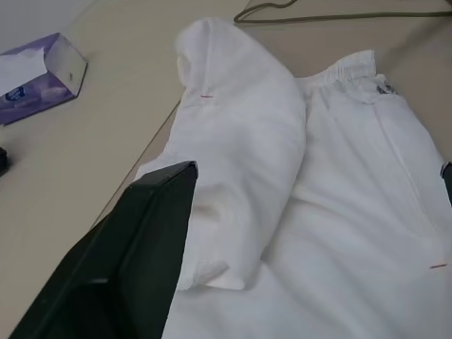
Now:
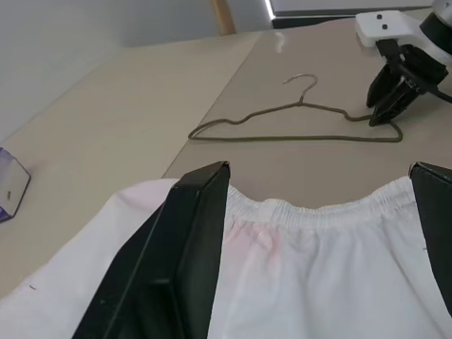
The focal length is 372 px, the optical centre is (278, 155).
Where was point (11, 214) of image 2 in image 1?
[75, 94]
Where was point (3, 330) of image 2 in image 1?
[82, 181]
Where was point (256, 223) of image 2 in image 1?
[305, 89]
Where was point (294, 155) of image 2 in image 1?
[342, 32]
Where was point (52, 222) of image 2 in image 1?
[112, 100]
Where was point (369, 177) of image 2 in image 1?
[420, 49]
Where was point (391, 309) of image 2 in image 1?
[436, 157]
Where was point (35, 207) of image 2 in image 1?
[95, 88]
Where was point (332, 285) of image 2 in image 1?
[379, 138]
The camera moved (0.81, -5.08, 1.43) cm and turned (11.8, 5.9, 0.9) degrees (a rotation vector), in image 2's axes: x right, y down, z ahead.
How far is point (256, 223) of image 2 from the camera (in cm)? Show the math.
In image 1: (305, 89)
Lens distortion: small
Corrected for the turn = (305, 89) rotated by (-11.8, -5.9, -0.9) degrees = (266, 166)
Shift in y = 166 - 223 = -57 px
Pixels from centre = 166 - 155 = 11 px
Depth = (focal length * move down - pixels from centre * move ahead) / shift = (372 * (-5.08) - 11 * 1.43) / (-57) = (-1889.76 - 15.73) / (-57) = -1905.49 / (-57) = 33.4 cm
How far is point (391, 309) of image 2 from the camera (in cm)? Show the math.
In image 1: (436, 157)
Lens distortion: small
Corrected for the turn = (436, 157) rotated by (-11.8, -5.9, -0.9) degrees = (396, 231)
Shift in y = 231 - 309 = -78 px
Pixels from centre = 231 - 155 = 76 px
Depth = (focal length * move down - pixels from centre * move ahead) / shift = (372 * (-5.08) - 76 * 1.43) / (-78) = (-1889.76 - 108.68) / (-78) = -1998.44 / (-78) = 25.6 cm
